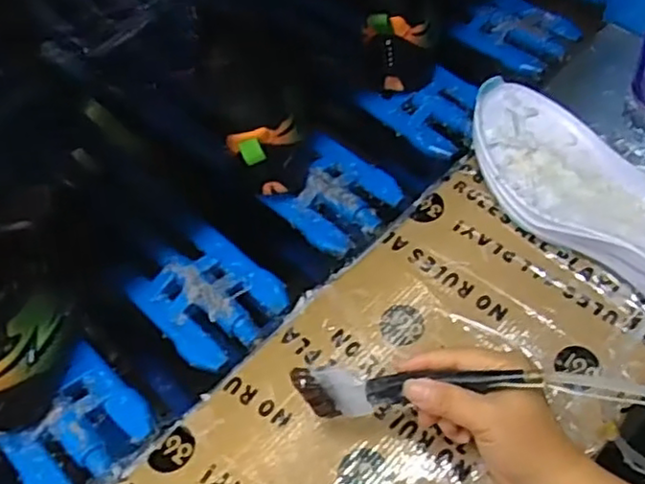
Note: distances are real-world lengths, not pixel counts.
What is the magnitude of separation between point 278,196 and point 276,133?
77 millimetres

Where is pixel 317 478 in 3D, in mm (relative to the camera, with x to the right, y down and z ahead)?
(-1, 160, 452)

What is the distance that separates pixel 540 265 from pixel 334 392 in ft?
0.627

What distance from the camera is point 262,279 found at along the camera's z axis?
58.9 cm

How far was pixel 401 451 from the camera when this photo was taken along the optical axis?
446mm

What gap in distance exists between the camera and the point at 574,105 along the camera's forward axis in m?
0.608

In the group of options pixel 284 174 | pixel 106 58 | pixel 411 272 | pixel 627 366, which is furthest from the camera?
pixel 106 58

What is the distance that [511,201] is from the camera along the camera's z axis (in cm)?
50.3

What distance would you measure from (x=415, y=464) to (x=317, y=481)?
0.067 metres

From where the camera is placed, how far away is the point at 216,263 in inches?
23.72

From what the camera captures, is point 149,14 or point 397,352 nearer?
point 397,352

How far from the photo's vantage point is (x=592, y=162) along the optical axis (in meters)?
0.515

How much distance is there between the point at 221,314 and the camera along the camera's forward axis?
0.567m

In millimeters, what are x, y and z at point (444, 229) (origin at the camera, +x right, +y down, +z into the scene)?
(101, -10, 532)

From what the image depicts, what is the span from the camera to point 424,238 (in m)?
0.530

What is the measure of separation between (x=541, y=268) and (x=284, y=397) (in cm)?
21.6

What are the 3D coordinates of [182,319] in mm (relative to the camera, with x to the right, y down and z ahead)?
(-112, 65, 583)

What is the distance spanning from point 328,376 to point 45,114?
0.493m

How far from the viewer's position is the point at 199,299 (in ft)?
1.909

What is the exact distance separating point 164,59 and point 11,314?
393 millimetres

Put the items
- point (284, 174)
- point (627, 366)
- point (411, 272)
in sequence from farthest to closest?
point (284, 174) > point (411, 272) > point (627, 366)

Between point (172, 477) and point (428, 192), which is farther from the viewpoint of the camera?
point (428, 192)
